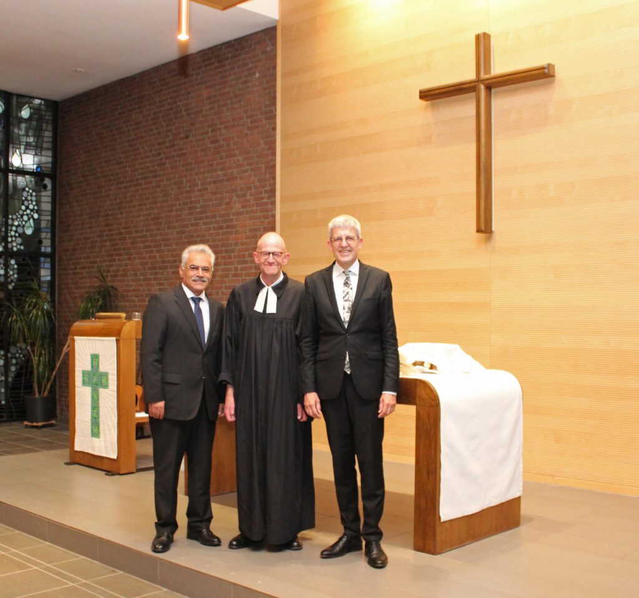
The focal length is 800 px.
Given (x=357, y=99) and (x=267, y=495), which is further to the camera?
(x=357, y=99)

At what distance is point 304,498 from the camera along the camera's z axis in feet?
13.2

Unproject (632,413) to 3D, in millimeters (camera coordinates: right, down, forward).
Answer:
(2016, 738, 5156)

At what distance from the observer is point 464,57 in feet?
19.8

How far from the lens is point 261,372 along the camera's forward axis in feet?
13.0

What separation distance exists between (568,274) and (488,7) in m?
2.07

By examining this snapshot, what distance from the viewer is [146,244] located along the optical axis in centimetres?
895

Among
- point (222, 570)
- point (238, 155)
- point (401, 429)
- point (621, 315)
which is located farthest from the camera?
point (238, 155)

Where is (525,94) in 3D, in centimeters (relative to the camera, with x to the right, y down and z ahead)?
(146, -145, 570)

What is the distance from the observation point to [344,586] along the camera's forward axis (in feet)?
11.2

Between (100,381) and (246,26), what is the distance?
3.65 metres

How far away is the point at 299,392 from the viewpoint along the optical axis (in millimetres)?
3963

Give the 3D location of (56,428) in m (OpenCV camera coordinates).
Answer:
(-2.87, 1.41, 8.74)

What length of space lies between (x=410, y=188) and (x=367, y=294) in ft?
8.95

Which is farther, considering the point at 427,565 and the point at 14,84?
the point at 14,84

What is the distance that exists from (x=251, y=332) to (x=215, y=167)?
446cm

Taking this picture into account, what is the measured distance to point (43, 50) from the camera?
26.9ft

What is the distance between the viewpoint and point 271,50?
24.8 feet

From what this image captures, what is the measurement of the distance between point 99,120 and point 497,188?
5.65 metres

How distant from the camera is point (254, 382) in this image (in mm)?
3977

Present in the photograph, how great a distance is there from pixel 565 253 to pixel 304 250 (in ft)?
8.08

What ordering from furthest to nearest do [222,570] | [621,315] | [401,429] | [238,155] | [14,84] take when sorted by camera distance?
[14,84] → [238,155] → [401,429] → [621,315] → [222,570]

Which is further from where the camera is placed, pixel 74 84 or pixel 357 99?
pixel 74 84
